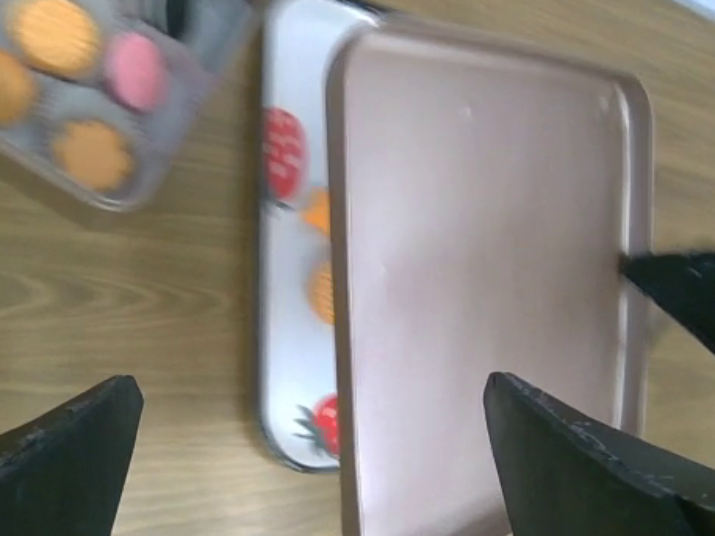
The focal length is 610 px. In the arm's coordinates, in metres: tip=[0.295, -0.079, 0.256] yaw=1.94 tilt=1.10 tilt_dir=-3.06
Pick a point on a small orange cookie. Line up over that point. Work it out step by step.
Small orange cookie: at (55, 33)
Going straight down, the gripper lands at: (113, 397)
Offset right in the picture ≈ -0.046 m
Offset up in the picture ≈ 0.210 m
Picture right, in the arm's axes = (cos(yaw), sin(yaw)) = (cos(1.94), sin(1.94)) = (-0.361, 0.933)
Picture up, in the arm's axes = (-sin(yaw), cos(yaw)) = (-0.933, -0.361)
Move = offset right × picture right + offset up × picture up = -0.046 × (-0.361, 0.933) + 0.210 × (-0.933, -0.361) = (-0.179, -0.119) m
Goal = tip + move = (0.295, -0.079) + (-0.179, -0.119) = (0.116, -0.198) m
Length of the move = √((-0.179)² + (-0.119)²) = 0.215 m
Lined up before moving (within 0.02 m)? 0.215 ≥ 0.02, so no
